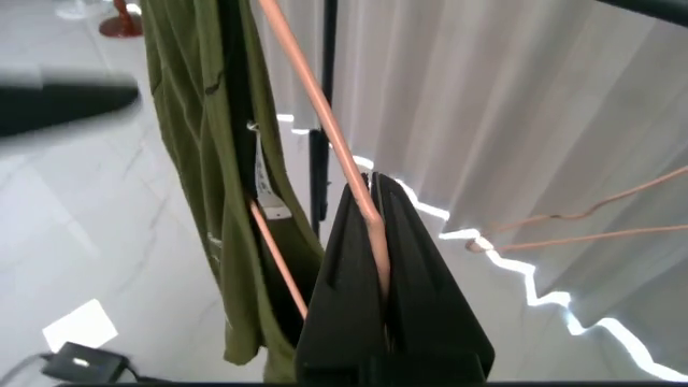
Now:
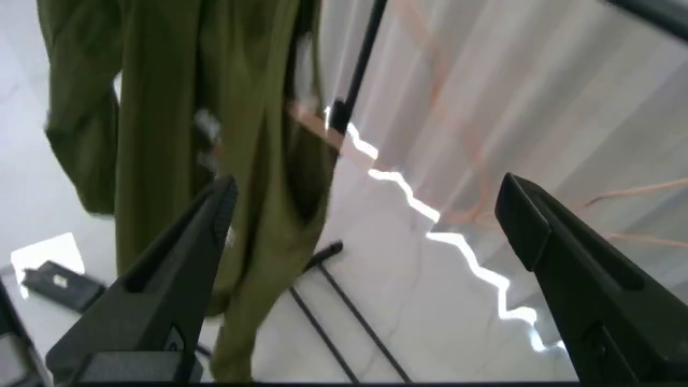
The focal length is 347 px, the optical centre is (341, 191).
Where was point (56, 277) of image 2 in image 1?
[75, 359]
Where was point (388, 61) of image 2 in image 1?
[363, 71]
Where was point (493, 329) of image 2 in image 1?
[527, 319]
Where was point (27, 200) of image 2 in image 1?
[36, 284]
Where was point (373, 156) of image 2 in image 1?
[369, 166]
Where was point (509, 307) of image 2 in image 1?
[539, 294]
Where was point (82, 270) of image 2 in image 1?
[104, 341]
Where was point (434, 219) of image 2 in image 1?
[444, 218]
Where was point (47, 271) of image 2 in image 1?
[67, 353]
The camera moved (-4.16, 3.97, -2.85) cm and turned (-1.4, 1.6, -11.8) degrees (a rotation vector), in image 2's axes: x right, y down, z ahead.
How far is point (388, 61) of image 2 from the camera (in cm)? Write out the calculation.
Match in image 1: (363, 71)
Lens distortion: small
With the camera's turn undone = (363, 71) rotated by (1.4, -1.6, 11.8) degrees = (379, 68)
Shift in x = 379 − 388 = -9 px, too small to triangulate
Depth ≈ 142.3 cm
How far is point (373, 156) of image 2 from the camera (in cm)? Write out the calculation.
Match in image 1: (369, 166)
Lens distortion: small
With the camera's turn undone = (369, 166) rotated by (1.4, -1.6, 11.8) degrees = (365, 163)
Shift in x = 365 − 373 = -8 px, too small to triangulate
Depth ≈ 170.2 cm
